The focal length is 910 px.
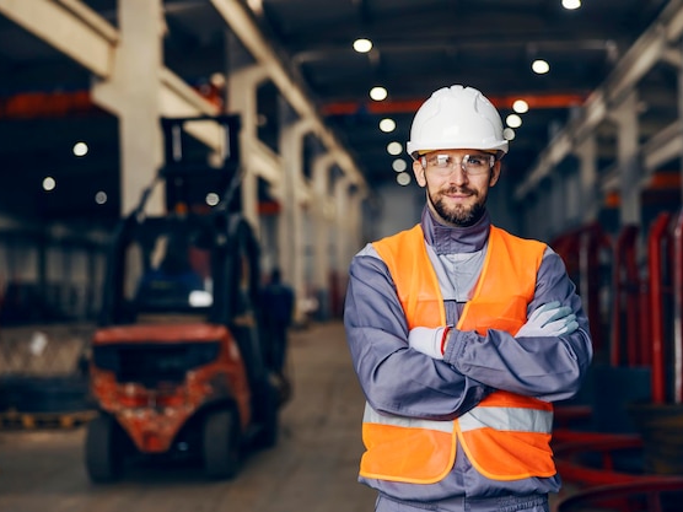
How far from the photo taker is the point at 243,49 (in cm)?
1958

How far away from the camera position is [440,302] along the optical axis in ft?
8.43

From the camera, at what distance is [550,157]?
1297 inches

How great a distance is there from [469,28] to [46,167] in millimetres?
6691

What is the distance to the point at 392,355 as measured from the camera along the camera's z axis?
2483mm

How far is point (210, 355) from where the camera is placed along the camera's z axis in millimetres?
7359

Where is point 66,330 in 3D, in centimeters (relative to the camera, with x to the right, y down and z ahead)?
(-874, 239, 2925)

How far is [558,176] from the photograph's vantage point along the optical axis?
3386 centimetres

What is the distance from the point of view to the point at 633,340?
796 centimetres

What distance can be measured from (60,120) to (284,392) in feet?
34.3

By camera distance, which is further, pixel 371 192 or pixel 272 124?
pixel 371 192

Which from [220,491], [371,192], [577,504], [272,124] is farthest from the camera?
[371,192]

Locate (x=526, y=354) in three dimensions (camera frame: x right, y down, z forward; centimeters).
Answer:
(49, 26, 242)

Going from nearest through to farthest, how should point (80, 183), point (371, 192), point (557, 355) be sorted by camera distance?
point (557, 355)
point (80, 183)
point (371, 192)

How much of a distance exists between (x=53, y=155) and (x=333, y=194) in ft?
91.3

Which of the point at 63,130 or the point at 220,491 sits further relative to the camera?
the point at 63,130

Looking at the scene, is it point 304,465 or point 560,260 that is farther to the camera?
point 304,465

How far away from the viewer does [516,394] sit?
2511mm

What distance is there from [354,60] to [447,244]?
13939mm

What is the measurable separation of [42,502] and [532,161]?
3300 centimetres

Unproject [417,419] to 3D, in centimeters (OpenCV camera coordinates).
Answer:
(21, 45, 251)

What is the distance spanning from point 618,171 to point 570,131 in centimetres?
349

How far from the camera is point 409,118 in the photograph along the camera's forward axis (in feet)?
22.4
